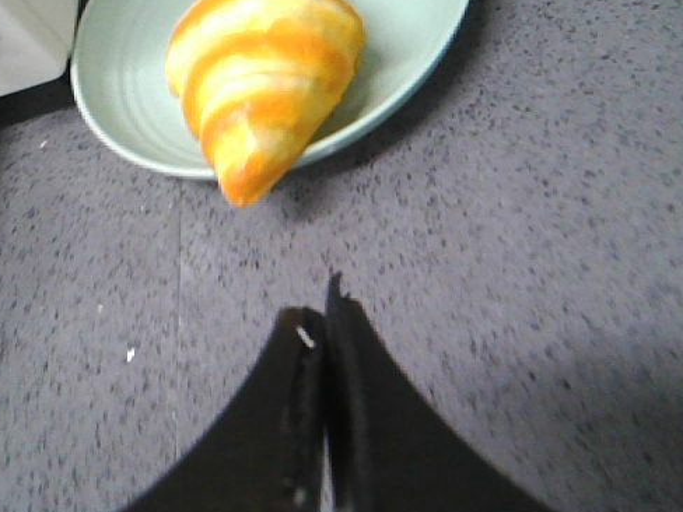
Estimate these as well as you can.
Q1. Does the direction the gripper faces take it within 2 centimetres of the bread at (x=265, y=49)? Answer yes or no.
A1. no

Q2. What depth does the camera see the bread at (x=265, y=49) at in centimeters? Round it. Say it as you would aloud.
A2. twenty-five centimetres

